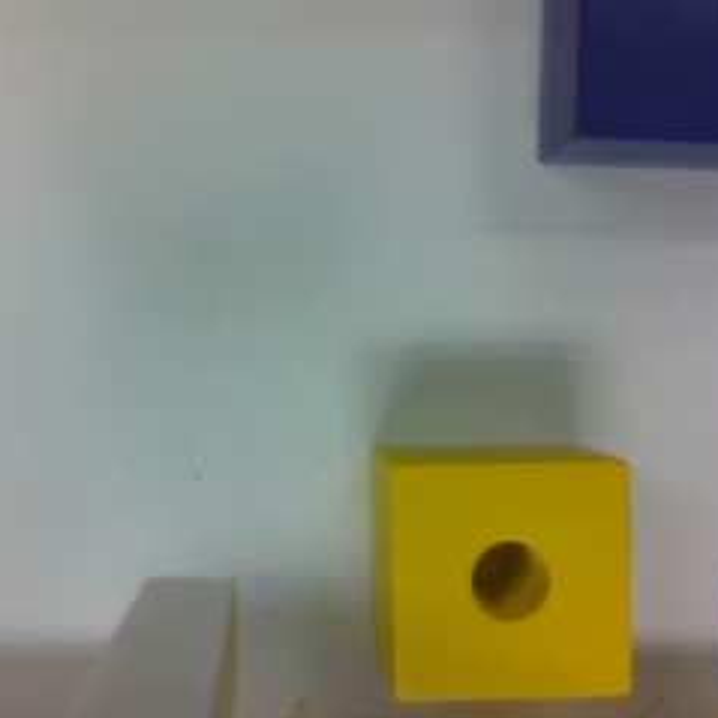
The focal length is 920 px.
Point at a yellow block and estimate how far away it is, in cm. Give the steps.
Pixel: (506, 542)
Edge pixels: (377, 573), (629, 573)
Size in pixels = 629 - 377 = 252 px
True size ≈ 5.3 cm
Depth = focal length · true size / size in pixels = 920 · 5.3 / 252 = 19.3 cm
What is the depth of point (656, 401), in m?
0.224
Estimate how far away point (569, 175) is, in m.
0.222
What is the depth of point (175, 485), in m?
0.221
